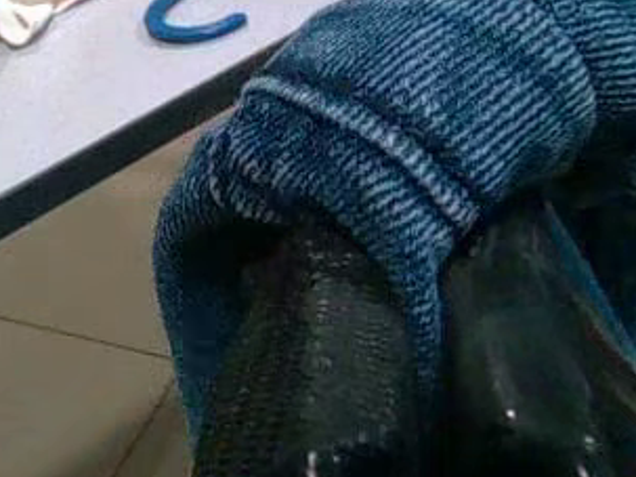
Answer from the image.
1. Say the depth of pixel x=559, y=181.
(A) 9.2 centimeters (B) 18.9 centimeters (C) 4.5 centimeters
A
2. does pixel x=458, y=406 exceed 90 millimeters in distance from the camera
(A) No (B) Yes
A
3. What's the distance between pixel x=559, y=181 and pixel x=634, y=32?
1.8 centimeters
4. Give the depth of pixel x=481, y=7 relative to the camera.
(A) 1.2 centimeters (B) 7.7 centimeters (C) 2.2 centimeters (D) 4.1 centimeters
B
